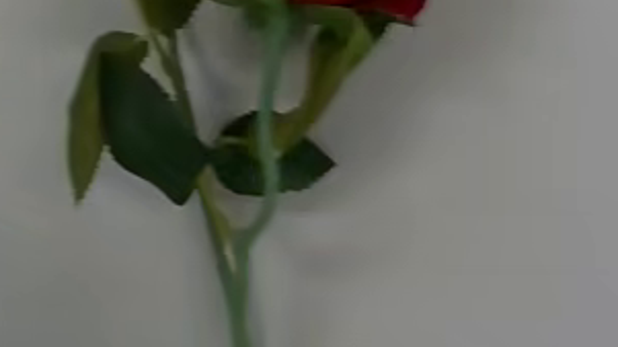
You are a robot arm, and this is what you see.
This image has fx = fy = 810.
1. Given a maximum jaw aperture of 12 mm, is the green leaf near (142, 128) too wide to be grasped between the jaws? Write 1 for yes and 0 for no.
1
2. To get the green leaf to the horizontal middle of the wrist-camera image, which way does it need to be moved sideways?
right
